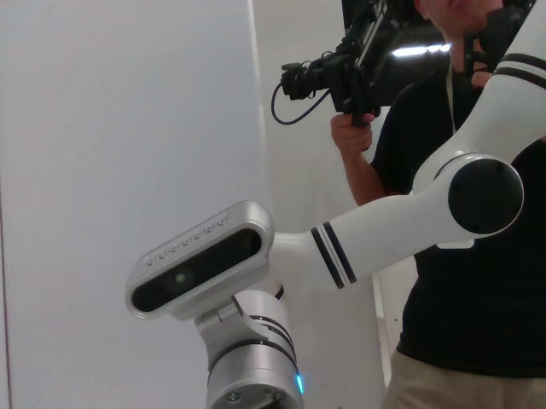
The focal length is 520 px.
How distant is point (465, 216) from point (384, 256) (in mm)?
94

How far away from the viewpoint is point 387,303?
1722 millimetres

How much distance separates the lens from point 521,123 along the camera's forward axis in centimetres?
56.3

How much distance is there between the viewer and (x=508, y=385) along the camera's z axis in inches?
37.76

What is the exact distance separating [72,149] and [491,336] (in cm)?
80.3

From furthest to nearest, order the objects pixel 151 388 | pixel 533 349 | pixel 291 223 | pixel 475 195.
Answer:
pixel 291 223
pixel 533 349
pixel 151 388
pixel 475 195

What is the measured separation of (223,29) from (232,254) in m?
0.492

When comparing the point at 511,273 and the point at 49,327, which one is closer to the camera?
the point at 49,327

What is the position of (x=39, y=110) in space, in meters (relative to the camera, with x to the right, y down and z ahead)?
(-0.334, -0.142, 0.770)

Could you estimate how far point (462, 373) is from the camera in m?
1.006

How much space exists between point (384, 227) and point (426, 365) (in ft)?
1.977

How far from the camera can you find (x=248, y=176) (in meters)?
0.776

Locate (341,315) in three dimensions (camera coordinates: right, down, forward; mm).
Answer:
(235, 345, 1646)

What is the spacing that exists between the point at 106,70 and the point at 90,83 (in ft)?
0.097

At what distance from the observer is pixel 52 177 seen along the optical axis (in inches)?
30.00

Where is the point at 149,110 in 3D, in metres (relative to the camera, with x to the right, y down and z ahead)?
(-0.176, -0.145, 0.780)

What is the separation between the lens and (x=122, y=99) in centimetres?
77.9

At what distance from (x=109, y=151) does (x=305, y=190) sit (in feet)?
3.064

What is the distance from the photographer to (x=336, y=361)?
1642 millimetres

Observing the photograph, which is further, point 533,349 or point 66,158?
point 533,349

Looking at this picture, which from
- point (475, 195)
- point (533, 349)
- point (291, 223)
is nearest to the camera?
point (475, 195)

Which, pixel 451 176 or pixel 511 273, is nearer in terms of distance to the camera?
pixel 451 176

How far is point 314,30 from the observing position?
5.316 feet
